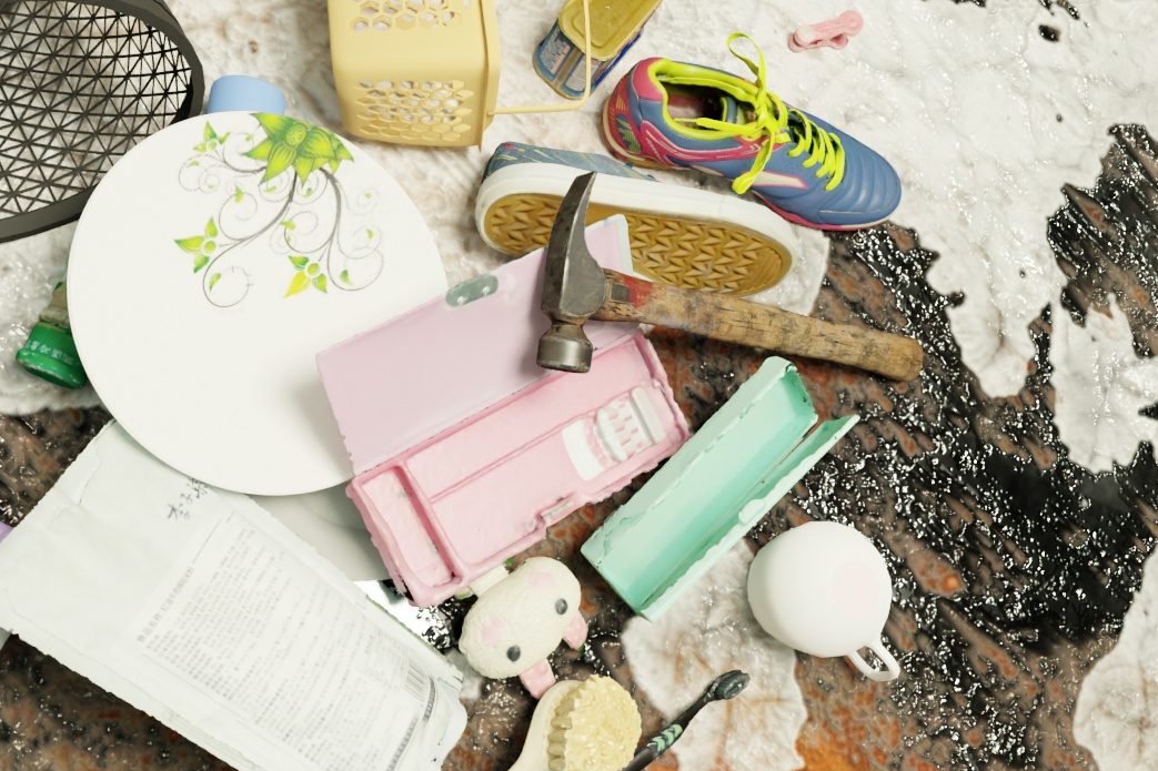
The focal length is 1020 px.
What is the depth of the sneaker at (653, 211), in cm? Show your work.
Edges: (477, 191), (795, 252)
Physical span across the line of sight ≈ 22.4 cm
Span in pixels = √((795 - 477)² + (252 - 191)²) = 324 px
Distance = focal length · physical span / span in pixels = 1020 · 22.4 / 324 = 70.5 cm
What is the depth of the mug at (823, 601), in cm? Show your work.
Edges: (824, 521), (824, 657)
Physical span across the line of sight ≈ 9.3 cm
Span in pixels = 657 - 521 = 136 px
Distance = focal length · physical span / span in pixels = 1020 · 9.3 / 136 = 69.8 cm
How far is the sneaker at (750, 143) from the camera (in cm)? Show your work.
Edges: (612, 90), (901, 197)
Physical span across the line of sight ≈ 22.2 cm
Span in pixels = √((901 - 612)² + (197 - 90)²) = 308 px
Distance = focal length · physical span / span in pixels = 1020 · 22.2 / 308 = 73.5 cm
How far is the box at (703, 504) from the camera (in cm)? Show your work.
Edges: (613, 588), (809, 396)
Physical span across the line of sight ≈ 17.7 cm
Span in pixels = √((809 - 613)² + (588 - 396)²) = 274 px
Distance = focal length · physical span / span in pixels = 1020 · 17.7 / 274 = 65.9 cm
